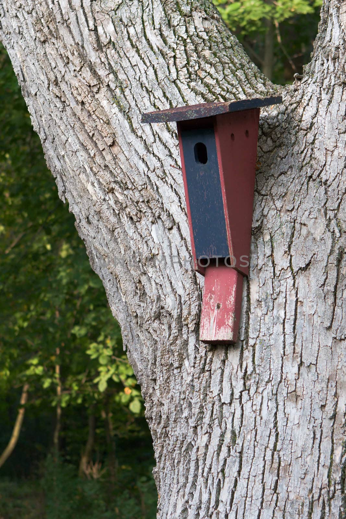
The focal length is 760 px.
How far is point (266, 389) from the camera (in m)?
1.916
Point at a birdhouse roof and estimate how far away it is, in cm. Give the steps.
Location: (208, 109)
Edges: (141, 118), (281, 98)
Apparent size = √((281 - 141)² + (118 - 98)²) = 141 px
Physical size ≈ 35.2 cm
Depth = focal length · physical size / apparent size = 760 · 35.2 / 141 = 189.7 cm
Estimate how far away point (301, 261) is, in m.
1.956
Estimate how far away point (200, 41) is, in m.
2.321
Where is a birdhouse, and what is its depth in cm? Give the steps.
Location: (218, 202)
Edges: (216, 104), (222, 343)
Apparent size = √((222 - 216)² + (343 - 104)²) = 239 px
Physical size ≈ 62.4 cm
Depth = focal length · physical size / apparent size = 760 · 62.4 / 239 = 198.4 cm
